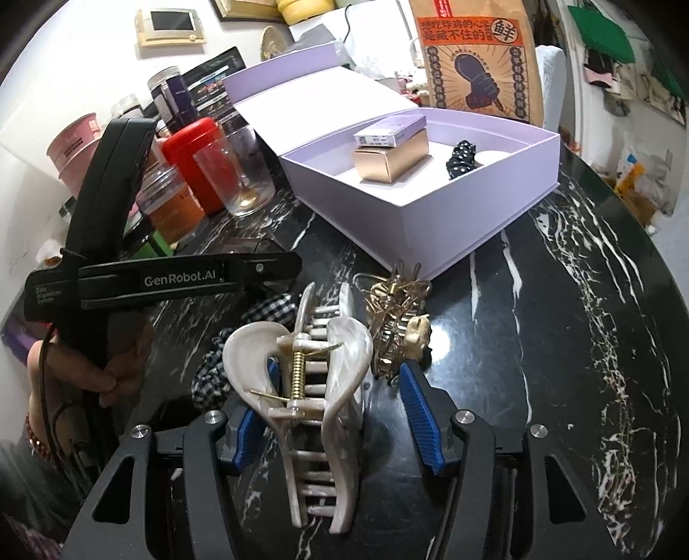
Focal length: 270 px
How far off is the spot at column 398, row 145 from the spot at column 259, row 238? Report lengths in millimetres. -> Approx. 176 millimetres
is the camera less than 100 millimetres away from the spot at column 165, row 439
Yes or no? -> Yes
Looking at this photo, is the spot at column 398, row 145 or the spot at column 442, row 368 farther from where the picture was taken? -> The spot at column 398, row 145
